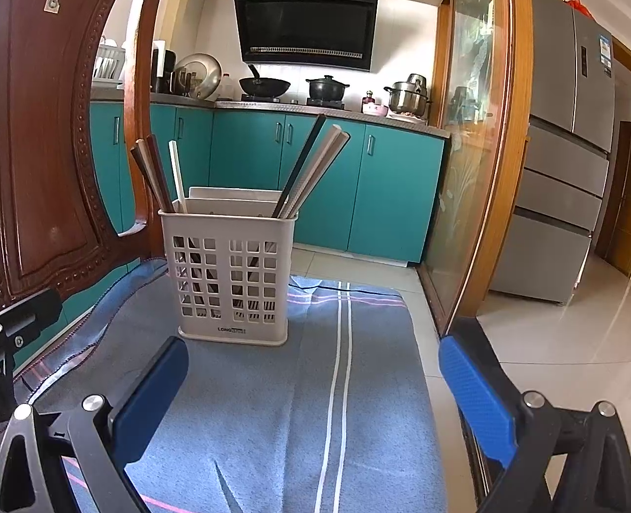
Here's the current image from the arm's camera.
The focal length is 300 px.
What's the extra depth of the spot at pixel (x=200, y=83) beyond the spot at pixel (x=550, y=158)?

29.8 cm.

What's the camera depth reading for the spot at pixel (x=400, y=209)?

153.3 cm, roughly.

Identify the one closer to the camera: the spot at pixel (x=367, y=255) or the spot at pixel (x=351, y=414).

The closer one is the spot at pixel (x=351, y=414).

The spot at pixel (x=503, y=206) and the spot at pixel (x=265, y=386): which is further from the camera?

That's the spot at pixel (x=503, y=206).

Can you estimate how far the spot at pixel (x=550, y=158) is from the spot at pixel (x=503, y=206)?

I get 59.0 cm.

